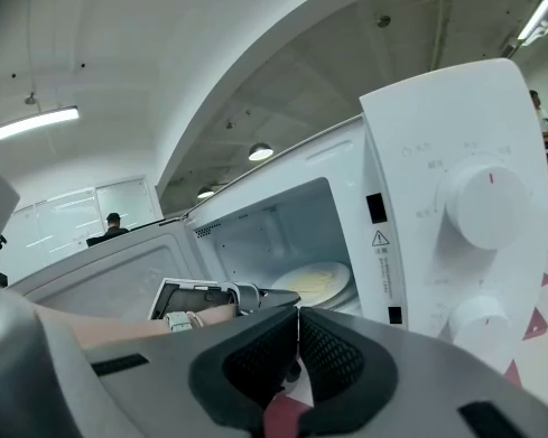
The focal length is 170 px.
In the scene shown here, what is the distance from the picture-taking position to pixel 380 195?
10.9 cm

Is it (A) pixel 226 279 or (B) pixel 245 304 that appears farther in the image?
(A) pixel 226 279

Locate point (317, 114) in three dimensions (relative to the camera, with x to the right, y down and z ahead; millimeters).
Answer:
(1168, -3023, 4359)

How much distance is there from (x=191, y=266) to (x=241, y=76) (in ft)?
5.193

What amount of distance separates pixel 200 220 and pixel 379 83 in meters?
5.146

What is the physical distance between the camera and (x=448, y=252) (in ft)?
0.201

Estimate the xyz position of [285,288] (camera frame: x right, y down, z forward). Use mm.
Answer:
(19, 130, 302)

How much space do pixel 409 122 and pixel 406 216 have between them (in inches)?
2.00

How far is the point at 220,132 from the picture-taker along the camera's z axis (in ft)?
12.353

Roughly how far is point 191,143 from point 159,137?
1.040 metres

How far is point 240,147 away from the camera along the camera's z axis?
4.737 meters

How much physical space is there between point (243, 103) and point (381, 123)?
3.927 metres

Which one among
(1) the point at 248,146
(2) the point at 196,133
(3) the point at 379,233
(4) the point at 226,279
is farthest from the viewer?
(1) the point at 248,146

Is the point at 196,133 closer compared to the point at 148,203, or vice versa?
the point at 196,133

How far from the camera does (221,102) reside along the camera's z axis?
1.485 meters

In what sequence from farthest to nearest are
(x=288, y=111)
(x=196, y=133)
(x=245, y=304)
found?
(x=288, y=111) > (x=196, y=133) > (x=245, y=304)

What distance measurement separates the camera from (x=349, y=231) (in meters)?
0.132

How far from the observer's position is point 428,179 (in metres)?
0.064

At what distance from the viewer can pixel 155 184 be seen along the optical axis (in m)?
2.939

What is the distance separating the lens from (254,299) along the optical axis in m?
0.173

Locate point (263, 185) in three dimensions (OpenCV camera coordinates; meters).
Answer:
(-0.011, -0.035, 0.176)

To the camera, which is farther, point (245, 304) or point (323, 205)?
point (323, 205)

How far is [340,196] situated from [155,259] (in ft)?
1.027
